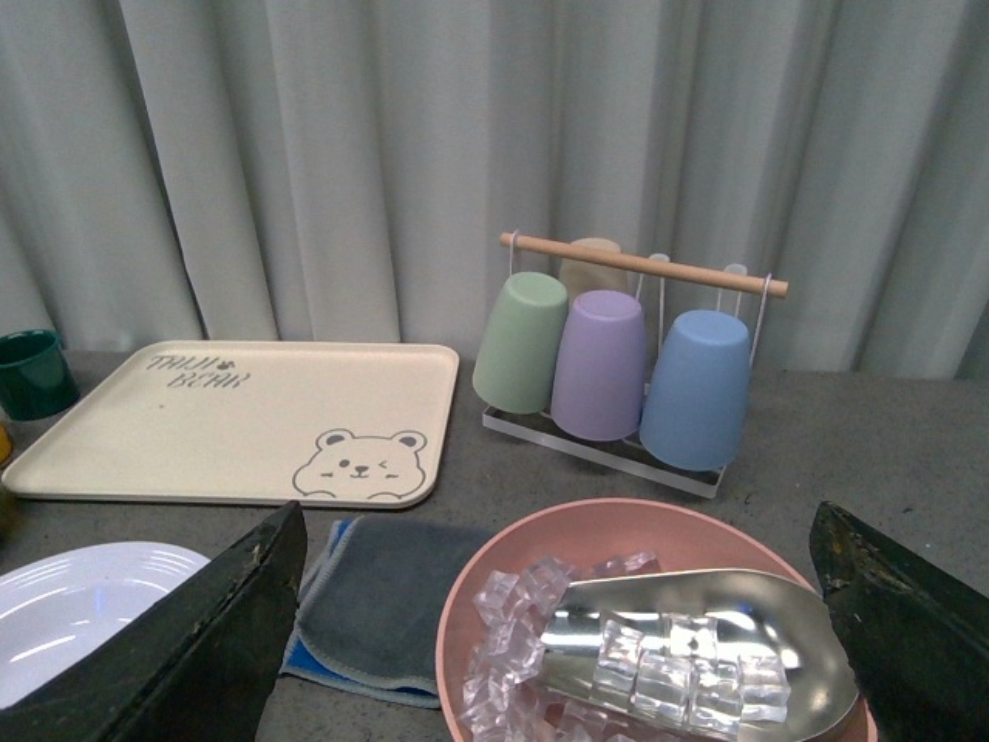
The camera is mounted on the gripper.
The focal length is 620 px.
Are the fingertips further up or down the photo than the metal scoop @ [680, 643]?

up

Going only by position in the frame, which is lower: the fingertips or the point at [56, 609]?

the point at [56, 609]

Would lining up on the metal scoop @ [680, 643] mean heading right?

yep

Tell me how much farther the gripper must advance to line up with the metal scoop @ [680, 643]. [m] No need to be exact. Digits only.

0.12

